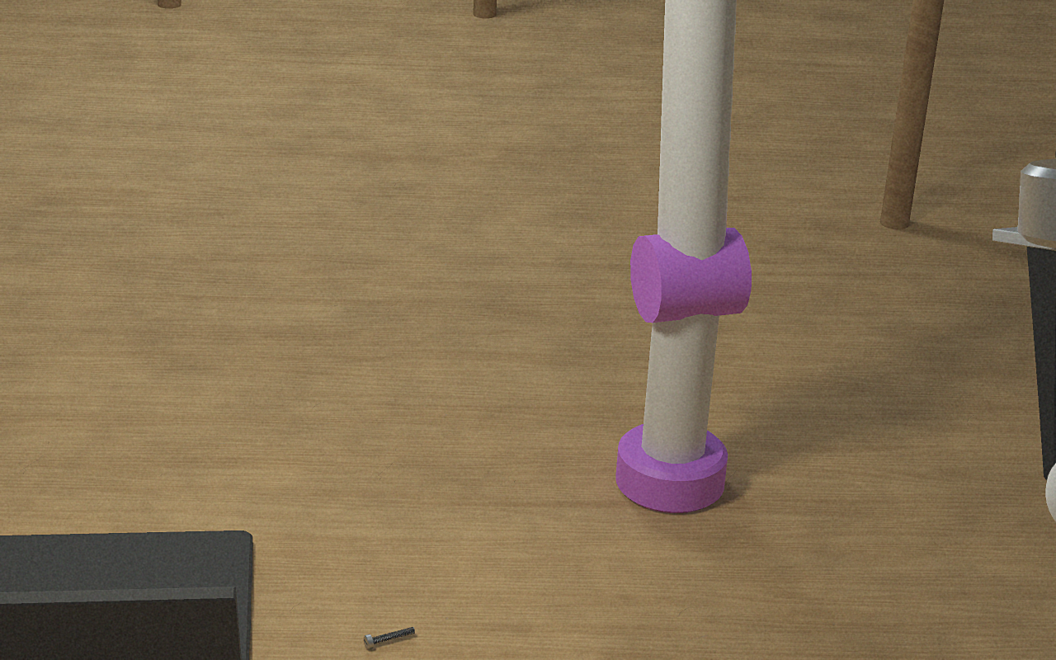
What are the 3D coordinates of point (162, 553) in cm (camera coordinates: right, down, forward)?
(-25.2, 15.4, 133.7)

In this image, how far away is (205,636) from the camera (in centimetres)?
105.8

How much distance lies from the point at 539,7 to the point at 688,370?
3.585 ft

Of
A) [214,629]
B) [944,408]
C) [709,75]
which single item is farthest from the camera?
[944,408]

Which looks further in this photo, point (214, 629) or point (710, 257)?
point (710, 257)

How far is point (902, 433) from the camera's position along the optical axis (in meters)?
1.546

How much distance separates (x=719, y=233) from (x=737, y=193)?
593 mm

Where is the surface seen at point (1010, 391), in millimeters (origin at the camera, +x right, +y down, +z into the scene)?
(401, 51, 1613)

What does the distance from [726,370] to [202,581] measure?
0.513 m

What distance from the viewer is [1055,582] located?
137.7 centimetres

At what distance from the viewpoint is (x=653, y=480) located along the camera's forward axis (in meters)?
1.417

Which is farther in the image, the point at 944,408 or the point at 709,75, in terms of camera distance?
the point at 944,408

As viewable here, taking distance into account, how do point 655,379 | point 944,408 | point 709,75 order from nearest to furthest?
point 709,75, point 655,379, point 944,408

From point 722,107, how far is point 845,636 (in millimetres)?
367

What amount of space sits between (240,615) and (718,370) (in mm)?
510

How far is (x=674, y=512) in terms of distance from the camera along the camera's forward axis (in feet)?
4.691

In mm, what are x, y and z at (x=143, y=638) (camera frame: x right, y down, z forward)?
(-209, 168, 1055)

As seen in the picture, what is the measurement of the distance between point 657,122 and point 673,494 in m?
0.751

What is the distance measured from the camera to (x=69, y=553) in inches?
52.46

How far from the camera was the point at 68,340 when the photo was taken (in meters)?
1.615

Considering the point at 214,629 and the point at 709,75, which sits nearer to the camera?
the point at 214,629

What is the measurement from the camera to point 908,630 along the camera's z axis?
132.0 cm

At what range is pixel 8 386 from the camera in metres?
1.546
